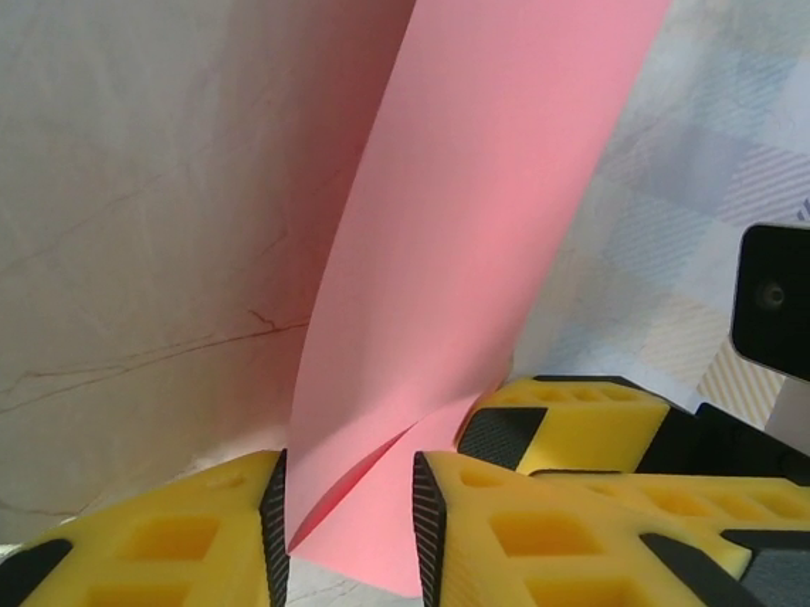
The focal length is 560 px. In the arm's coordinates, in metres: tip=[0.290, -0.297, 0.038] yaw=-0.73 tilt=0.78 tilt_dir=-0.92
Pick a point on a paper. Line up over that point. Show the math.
Paper: pixel (498, 210)
Spot straight below the gripper: (301, 434)
Error right in the picture ≈ 0.055 m
Error up in the picture ≈ 0.025 m
Picture right, in the arm's axes = (cos(yaw), sin(yaw)) = (cos(-0.73), sin(-0.73)) = (0.745, -0.667)
Picture up, in the arm's axes = (-sin(yaw), cos(yaw)) = (0.667, 0.745)
Move = error right × picture right + error up × picture up = 0.055 × (0.745, -0.667) + 0.025 × (0.667, 0.745) = (0.058, -0.018) m
New position = tip + move = (0.290, -0.297) + (0.058, -0.018) = (0.348, -0.315) m
Distance to move = √(0.058² + (-0.018)²) = 0.061 m
Lined up before moving (within 0.02 m)? 0.061 ≥ 0.02, so no
